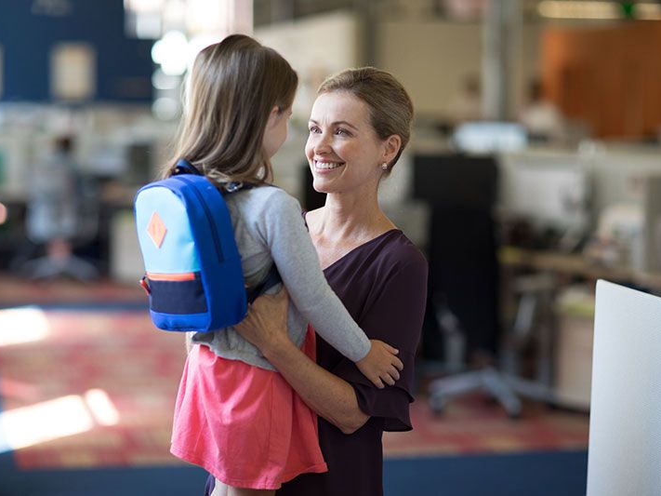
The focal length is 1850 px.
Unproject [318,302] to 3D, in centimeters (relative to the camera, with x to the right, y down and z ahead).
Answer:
(-2, 8, 275)

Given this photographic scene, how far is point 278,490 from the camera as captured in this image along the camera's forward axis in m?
3.02

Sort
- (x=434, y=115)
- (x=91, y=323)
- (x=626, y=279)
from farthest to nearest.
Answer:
(x=434, y=115)
(x=91, y=323)
(x=626, y=279)

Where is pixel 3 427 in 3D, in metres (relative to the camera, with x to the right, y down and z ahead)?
(-1.61, 0.88, 9.07)

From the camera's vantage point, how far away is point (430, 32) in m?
27.7

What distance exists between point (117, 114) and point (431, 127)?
4154 mm

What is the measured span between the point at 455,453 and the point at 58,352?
14.5 feet

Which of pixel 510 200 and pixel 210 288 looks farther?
pixel 510 200

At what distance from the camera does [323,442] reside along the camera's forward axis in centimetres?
294

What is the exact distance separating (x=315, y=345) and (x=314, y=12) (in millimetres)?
30848

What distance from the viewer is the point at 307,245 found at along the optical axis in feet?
9.02

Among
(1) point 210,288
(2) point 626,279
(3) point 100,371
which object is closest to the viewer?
(1) point 210,288

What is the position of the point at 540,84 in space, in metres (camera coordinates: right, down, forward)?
(2.86, -2.23, 25.23)

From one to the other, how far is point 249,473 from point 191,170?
47 cm

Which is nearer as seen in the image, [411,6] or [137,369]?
[137,369]

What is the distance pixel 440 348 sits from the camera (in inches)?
450

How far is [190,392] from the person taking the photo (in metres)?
2.94

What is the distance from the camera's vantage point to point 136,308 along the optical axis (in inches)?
612

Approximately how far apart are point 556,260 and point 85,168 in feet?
34.0

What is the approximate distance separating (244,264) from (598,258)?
751 centimetres

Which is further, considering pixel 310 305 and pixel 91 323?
pixel 91 323

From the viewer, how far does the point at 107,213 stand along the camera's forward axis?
19.3 meters

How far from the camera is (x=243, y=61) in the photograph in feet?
9.05
